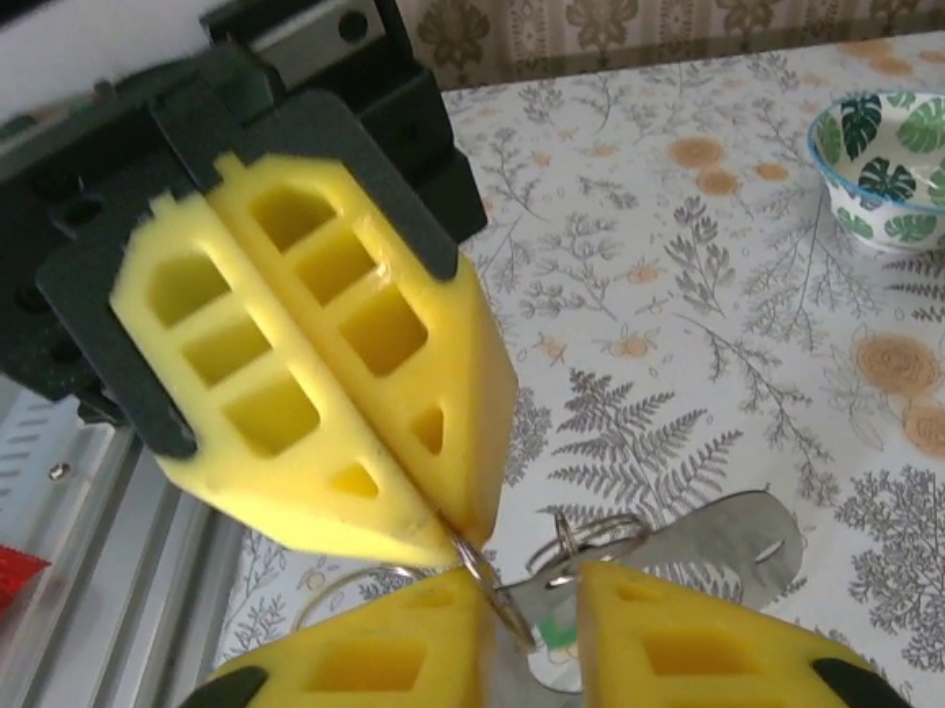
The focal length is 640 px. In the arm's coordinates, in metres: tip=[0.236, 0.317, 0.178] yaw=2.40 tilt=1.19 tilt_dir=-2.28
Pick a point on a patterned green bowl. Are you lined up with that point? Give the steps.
Patterned green bowl: at (924, 170)
Spot straight below the gripper: below the image
Offset right in the image ≈ 0.239 m
Offset up in the image ≈ 0.308 m
Image right, in the arm's axes = (cos(yaw), sin(yaw)) = (cos(2.40), sin(2.40)) = (-0.737, 0.675)
Image up, in the arm's axes = (-sin(yaw), cos(yaw)) = (-0.675, -0.737)
Move = offset right × image right + offset up × image up = 0.239 × (-0.737, 0.675) + 0.308 × (-0.675, -0.737) = (-0.384, -0.066) m
Goal = tip + move = (0.236, 0.317) + (-0.384, -0.066) = (-0.148, 0.251) m
Distance to move = √((-0.384)² + (-0.066)²) = 0.390 m
Lined up (within 0.02 m)? 0.390 ≥ 0.02, so no
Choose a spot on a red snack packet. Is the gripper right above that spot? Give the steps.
Red snack packet: at (20, 564)
Spot straight below the gripper: below the image
Offset right in the image ≈ -0.231 m
Offset up in the image ≈ 0.082 m
Image right, in the arm's axes = (cos(yaw), sin(yaw)) = (cos(2.40), sin(2.40)) = (-0.737, 0.675)
Image up, in the arm's axes = (-sin(yaw), cos(yaw)) = (-0.675, -0.737)
Move = offset right × image right + offset up × image up = -0.231 × (-0.737, 0.675) + 0.082 × (-0.675, -0.737) = (0.115, -0.216) m
Goal = tip + move = (0.236, 0.317) + (0.115, -0.216) = (0.351, 0.101) m
Distance to move = √(0.115² + (-0.216)²) = 0.245 m
Lined up (within 0.02 m)? 0.245 ≥ 0.02, so no
